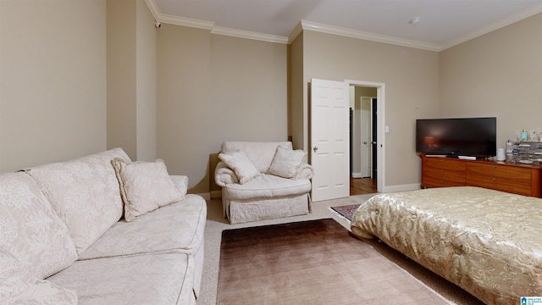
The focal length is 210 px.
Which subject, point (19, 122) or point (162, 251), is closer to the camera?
point (162, 251)

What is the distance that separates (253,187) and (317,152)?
4.46 feet

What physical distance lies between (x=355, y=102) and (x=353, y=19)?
265cm

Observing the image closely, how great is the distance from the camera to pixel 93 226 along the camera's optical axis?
4.01ft

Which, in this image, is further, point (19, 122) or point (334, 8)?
point (334, 8)

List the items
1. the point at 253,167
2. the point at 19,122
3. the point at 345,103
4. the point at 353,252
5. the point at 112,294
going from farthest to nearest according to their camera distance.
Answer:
the point at 345,103 > the point at 253,167 > the point at 353,252 > the point at 19,122 > the point at 112,294

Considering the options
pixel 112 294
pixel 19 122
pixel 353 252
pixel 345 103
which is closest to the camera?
pixel 112 294

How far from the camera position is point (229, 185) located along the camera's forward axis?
2.61m

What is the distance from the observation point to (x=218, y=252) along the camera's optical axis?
6.34ft

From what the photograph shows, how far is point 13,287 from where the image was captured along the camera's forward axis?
0.65 meters

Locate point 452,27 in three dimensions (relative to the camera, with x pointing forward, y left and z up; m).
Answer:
(3.52, -2.99, 2.05)

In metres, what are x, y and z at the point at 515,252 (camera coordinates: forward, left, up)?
(1.10, -1.26, -0.52)

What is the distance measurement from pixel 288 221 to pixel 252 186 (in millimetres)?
621

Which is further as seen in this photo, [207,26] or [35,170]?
[207,26]

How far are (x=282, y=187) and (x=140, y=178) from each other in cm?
154

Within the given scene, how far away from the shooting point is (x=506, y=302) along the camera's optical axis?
3.65 ft

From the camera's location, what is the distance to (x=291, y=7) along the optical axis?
296 centimetres

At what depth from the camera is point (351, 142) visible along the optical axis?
18.7 ft

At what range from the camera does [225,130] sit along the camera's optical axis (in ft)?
12.2

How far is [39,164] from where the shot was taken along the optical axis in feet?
4.94

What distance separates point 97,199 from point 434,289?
2277 millimetres

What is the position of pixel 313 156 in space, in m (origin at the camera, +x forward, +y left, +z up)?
(3.43, -0.69, -0.06)

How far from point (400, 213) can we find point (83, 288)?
6.61ft
